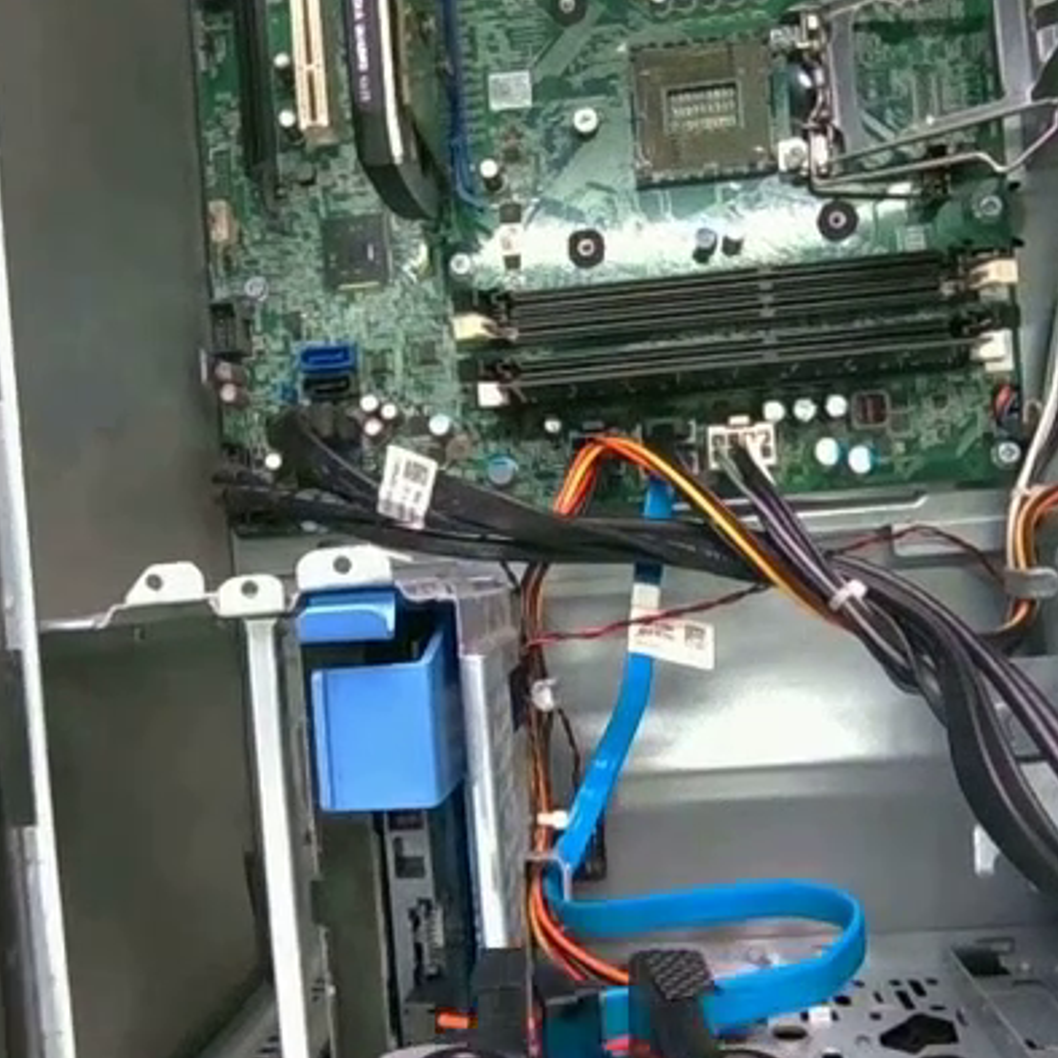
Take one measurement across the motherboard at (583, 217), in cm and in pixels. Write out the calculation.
True span ≈ 24.5 cm
Endpoints: (208, 217), (1013, 217)
Span in pixels = 1013 - 208 = 805 px
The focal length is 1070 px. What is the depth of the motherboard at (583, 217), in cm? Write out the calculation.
Distance from the camera = focal length × true span / span in pixels = 1070 × 24.5 / 805 = 32.6 cm
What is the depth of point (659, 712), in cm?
34.6
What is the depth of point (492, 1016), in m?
0.14
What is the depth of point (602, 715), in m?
0.35
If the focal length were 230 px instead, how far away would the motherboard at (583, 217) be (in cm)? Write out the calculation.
Distance from the camera = focal length × true span / span in pixels = 230 × 24.5 / 805 = 7.0 cm
